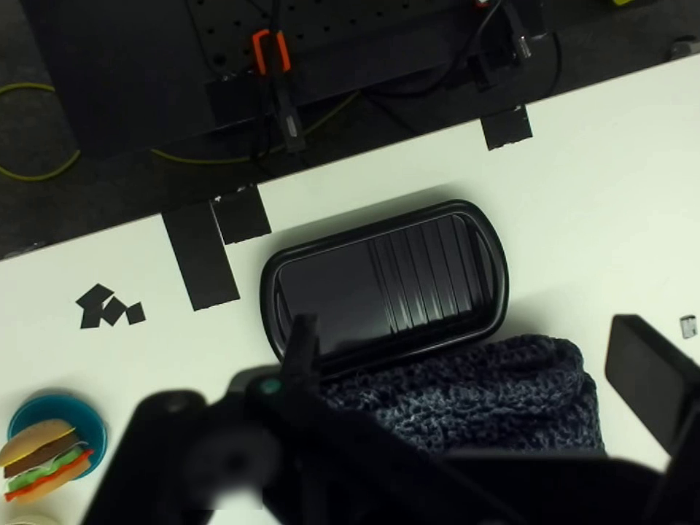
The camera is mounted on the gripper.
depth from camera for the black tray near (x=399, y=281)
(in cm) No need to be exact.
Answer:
58 cm or so.
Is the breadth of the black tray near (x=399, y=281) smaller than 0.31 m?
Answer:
Yes
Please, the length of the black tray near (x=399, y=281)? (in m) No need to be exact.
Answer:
Best guess, 0.26 m.
